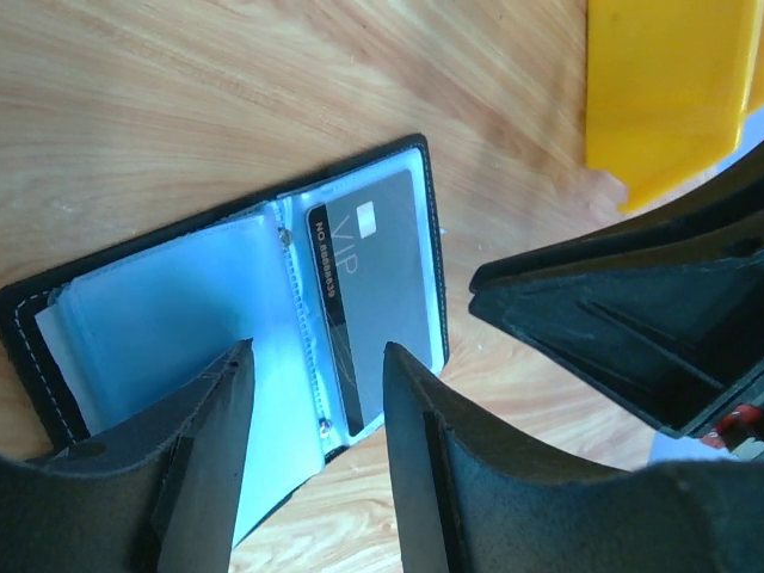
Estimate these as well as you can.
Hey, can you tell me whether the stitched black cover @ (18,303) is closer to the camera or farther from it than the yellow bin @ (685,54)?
closer

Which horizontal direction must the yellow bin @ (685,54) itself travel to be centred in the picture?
left

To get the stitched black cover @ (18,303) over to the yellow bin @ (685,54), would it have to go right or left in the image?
right

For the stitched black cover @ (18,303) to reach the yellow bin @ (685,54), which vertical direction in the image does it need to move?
up

